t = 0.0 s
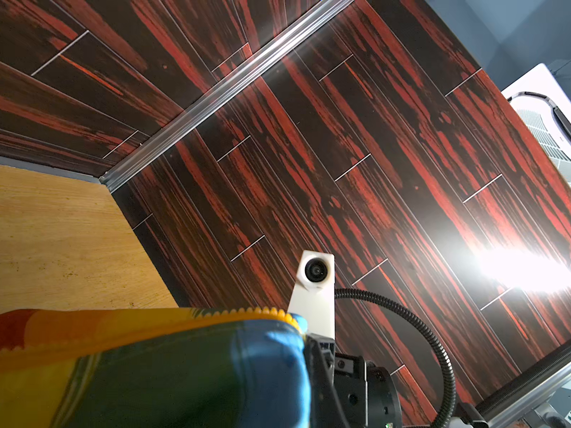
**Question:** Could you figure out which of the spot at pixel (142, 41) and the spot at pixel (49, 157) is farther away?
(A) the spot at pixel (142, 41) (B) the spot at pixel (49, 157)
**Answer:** B

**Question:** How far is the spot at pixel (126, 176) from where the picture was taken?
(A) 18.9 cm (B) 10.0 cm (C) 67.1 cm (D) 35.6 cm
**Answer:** C

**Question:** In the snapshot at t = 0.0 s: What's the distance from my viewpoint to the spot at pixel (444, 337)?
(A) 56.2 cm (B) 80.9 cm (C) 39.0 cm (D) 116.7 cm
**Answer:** A

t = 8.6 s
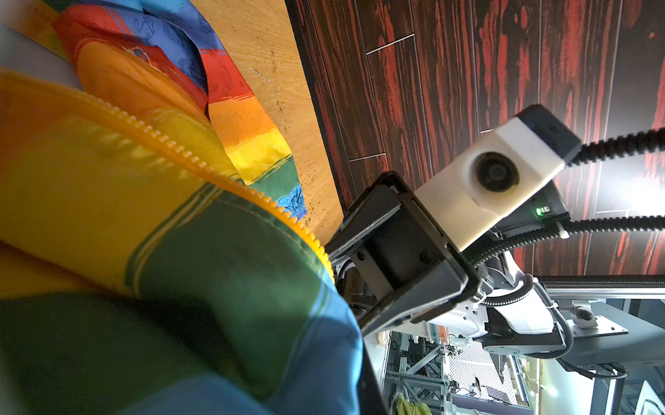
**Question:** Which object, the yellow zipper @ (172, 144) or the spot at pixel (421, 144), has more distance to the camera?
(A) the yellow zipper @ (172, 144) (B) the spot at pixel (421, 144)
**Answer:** B

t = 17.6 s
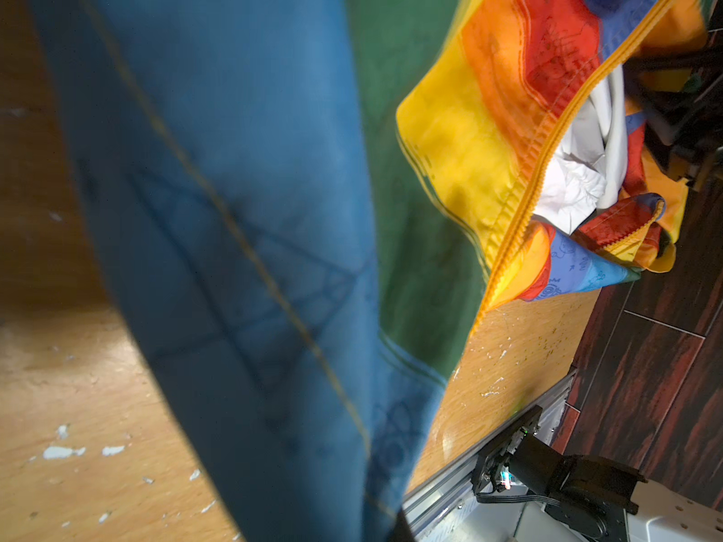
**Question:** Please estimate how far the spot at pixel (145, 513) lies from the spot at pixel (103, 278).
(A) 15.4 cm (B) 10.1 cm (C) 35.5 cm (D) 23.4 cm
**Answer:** B

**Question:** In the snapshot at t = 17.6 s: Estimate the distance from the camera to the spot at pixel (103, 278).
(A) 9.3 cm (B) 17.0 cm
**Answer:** A

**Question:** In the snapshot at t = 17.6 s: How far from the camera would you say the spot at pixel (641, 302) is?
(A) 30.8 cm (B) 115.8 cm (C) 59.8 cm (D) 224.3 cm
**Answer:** C

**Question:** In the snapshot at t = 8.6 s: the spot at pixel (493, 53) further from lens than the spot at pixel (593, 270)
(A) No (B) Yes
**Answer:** A

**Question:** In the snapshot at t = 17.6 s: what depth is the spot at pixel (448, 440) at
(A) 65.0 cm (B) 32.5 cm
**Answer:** B

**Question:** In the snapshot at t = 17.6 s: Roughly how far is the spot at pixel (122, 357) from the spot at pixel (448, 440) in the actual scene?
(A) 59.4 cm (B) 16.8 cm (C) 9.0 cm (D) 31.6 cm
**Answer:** D

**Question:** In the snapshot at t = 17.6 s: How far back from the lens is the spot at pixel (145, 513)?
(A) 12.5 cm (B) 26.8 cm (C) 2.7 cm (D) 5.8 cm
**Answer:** A

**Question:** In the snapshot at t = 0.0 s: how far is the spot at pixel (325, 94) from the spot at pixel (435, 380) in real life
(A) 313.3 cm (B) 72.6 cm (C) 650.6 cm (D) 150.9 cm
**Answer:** B

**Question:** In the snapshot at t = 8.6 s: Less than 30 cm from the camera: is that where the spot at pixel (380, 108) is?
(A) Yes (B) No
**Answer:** B

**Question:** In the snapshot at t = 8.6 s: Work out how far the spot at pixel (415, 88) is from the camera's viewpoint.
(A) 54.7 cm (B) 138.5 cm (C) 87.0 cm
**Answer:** A

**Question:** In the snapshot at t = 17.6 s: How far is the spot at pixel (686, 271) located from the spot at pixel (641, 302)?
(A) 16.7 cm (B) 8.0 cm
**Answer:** B

